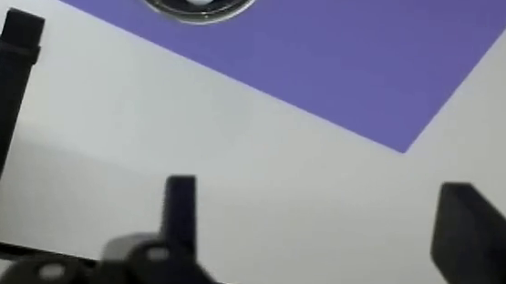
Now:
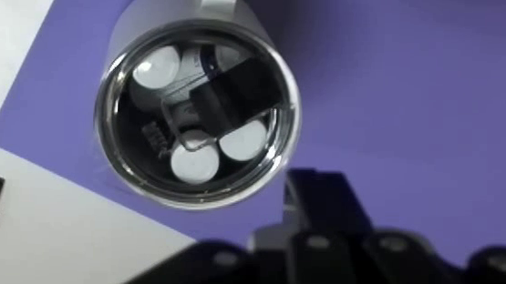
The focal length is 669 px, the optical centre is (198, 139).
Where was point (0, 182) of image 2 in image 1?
[41, 21]
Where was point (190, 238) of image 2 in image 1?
[191, 62]
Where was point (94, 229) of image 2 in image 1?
[120, 60]
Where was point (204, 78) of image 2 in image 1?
out of view
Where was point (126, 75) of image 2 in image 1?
out of view
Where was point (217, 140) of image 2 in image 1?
out of view
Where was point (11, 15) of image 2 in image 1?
out of view
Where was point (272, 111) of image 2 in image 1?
out of view
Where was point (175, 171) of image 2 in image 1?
out of view
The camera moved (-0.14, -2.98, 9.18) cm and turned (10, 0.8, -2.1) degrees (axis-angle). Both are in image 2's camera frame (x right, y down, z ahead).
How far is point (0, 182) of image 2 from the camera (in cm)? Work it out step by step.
Match in image 1: (41, 21)
Lens distortion: small
Corrected for the turn = (41, 21) rotated by (-10, -0.8, 2.1) degrees = (36, 133)
Disparity in y = 133 - 182 = -49 px
Pixels from centre = 133 - 139 = -6 px
Depth = (focal length * move down - pixels from centre * move ahead) / disparity = (669 * (-2.98) - (-6) * 9.18) / (-49) = (-1993.62 - (-55.08)) / (-49) = -1938.54 / (-49) = 39.6 cm
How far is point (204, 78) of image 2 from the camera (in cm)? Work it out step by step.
Match in image 1: out of view, so can't triangulate
Depth: about 28.8 cm
